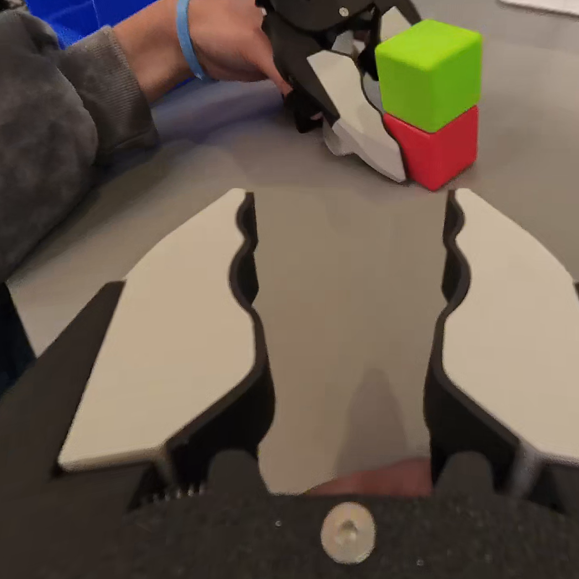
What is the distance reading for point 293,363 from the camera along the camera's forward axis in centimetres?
21.7

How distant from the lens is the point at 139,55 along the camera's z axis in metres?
0.31

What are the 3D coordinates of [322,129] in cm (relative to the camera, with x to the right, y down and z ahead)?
(2.5, -11.4, 29.8)

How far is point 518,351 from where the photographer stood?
7.3 cm

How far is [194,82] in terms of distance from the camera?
0.43m

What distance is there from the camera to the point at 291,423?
201mm

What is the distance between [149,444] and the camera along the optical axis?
2.72 inches

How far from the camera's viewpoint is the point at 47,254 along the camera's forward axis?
318 mm

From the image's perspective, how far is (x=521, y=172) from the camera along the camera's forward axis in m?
0.25

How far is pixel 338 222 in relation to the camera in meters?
0.26
